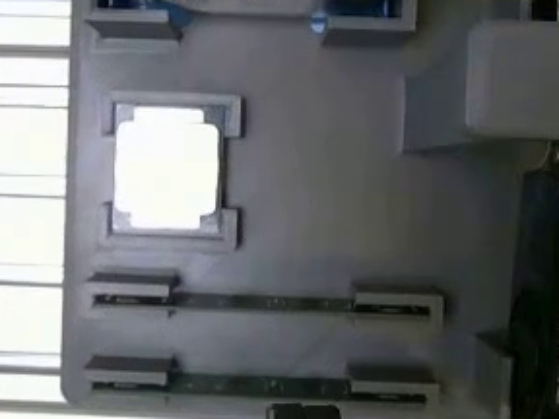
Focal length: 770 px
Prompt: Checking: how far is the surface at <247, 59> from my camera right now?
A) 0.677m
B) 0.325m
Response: B

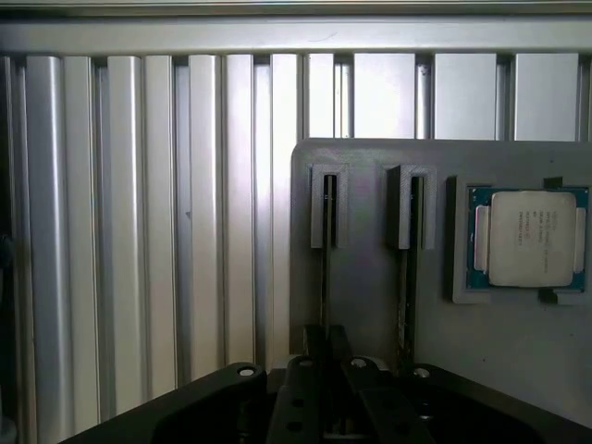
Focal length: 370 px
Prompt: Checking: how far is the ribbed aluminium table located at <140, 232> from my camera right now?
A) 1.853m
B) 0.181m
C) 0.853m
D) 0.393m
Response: B

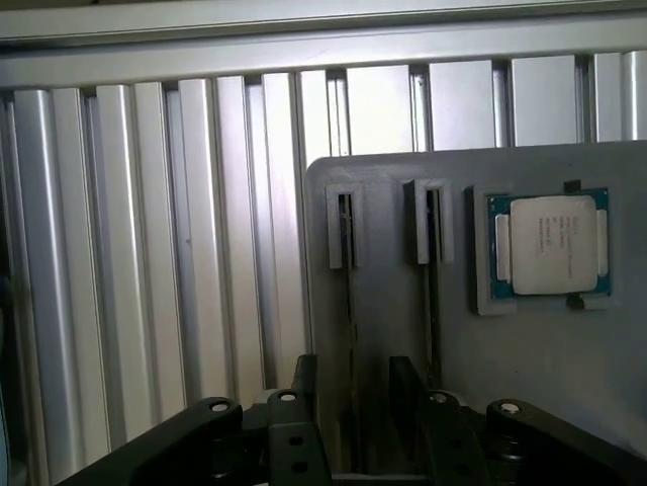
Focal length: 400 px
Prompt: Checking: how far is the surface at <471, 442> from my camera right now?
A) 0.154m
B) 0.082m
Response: B

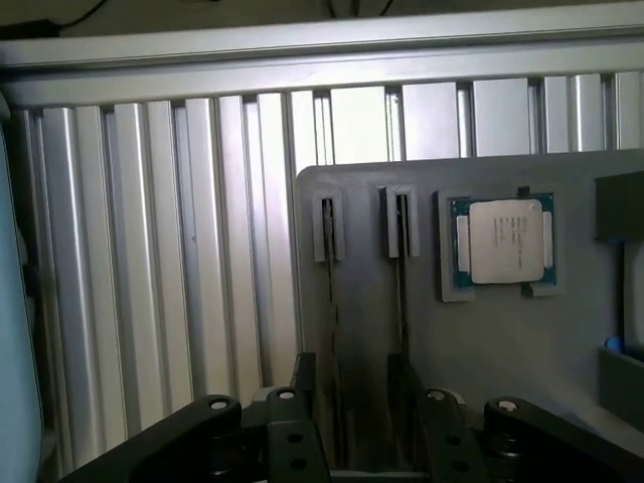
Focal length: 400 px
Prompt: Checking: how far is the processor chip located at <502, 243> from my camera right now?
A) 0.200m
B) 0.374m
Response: A

